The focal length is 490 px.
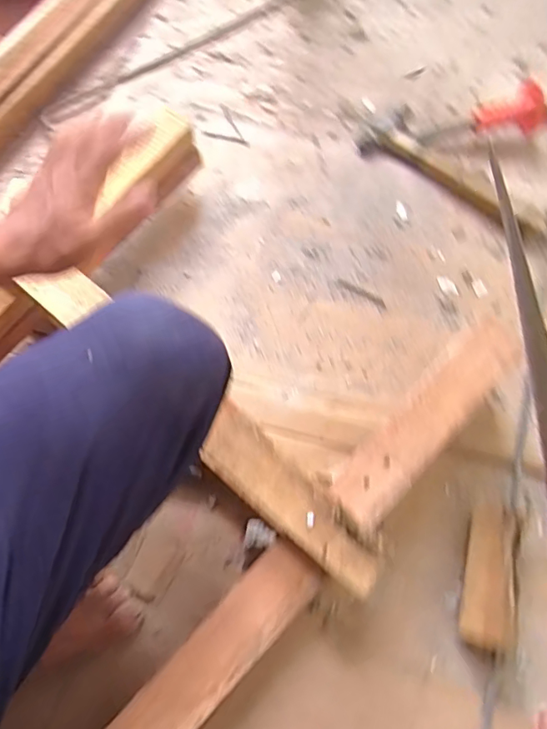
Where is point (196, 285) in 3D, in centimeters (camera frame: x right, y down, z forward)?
(-11.0, -11.1, 69.9)

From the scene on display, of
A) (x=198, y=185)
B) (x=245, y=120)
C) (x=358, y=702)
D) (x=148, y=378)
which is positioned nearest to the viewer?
(x=148, y=378)

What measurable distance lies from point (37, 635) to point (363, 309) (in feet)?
1.75

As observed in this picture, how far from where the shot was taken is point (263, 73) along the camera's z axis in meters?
0.87

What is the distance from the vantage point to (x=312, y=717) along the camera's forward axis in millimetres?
516

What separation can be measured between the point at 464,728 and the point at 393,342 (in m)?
0.44

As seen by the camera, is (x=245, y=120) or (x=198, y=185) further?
(x=245, y=120)

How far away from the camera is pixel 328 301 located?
691 mm

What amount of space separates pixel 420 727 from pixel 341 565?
229 mm

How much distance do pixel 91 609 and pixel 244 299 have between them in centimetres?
42.8

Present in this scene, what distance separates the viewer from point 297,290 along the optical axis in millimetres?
695

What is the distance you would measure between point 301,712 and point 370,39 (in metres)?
1.01

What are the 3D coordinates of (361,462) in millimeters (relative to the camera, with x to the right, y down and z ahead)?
(90, 101, 505)

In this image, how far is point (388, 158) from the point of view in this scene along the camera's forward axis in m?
0.77

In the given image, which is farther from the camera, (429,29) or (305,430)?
(429,29)

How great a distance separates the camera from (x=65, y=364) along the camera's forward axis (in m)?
0.31

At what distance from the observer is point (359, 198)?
0.75 meters

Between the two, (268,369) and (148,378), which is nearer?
(148,378)

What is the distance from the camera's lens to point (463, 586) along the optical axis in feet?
1.81

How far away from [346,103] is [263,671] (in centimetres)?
83.7

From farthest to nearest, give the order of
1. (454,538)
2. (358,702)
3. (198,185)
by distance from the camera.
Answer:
(198,185)
(454,538)
(358,702)

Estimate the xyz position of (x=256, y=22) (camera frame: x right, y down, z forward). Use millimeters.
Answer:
(-31, -609, 899)

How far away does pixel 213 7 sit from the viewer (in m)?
0.94
